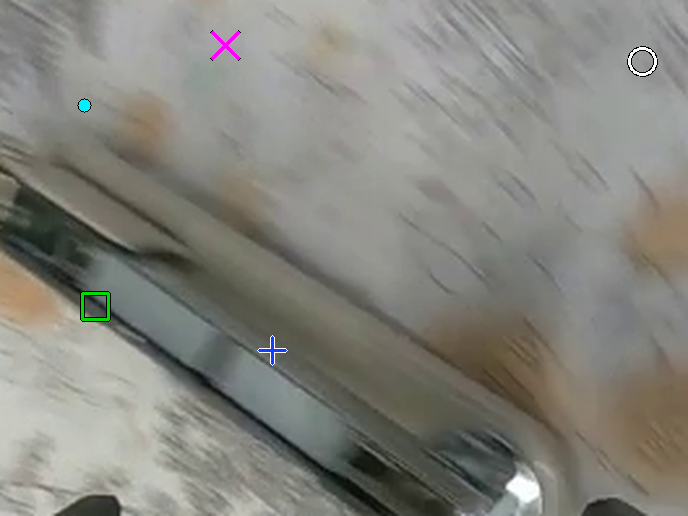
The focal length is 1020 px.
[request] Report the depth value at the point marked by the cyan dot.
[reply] Around 28.1 centimetres.
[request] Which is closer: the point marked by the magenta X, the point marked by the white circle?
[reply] The point marked by the white circle.
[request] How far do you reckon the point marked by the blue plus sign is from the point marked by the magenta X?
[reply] Around 8.4 centimetres.
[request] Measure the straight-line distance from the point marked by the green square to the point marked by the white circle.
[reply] Around 12.4 centimetres.
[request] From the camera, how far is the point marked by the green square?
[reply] Around 22.6 centimetres.
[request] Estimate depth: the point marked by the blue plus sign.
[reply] Around 21.1 centimetres.
